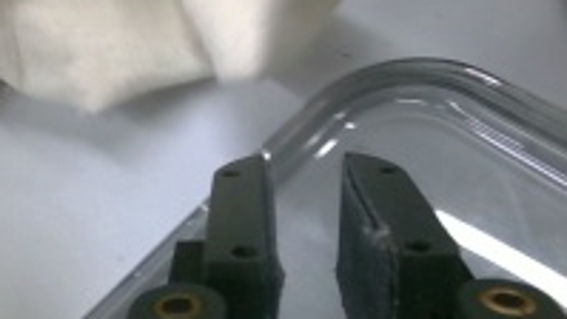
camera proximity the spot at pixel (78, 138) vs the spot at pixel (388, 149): spot at pixel (388, 149)
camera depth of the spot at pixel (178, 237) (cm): 14.8
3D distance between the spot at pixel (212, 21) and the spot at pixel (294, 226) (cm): 4.9
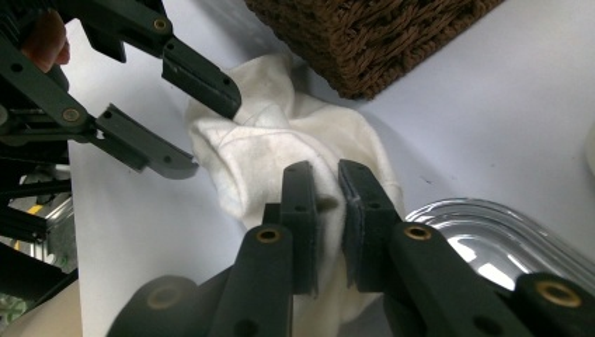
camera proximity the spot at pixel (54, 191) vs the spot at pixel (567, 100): spot at pixel (567, 100)
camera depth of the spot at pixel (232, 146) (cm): 12.2
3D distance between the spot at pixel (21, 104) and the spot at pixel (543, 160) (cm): 19.5
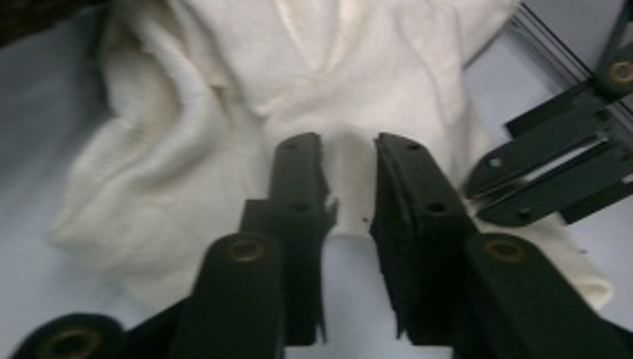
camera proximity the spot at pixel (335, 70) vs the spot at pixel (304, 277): spot at pixel (304, 277)
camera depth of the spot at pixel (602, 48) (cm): 19.2
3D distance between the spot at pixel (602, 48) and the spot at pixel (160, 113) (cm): 17.8
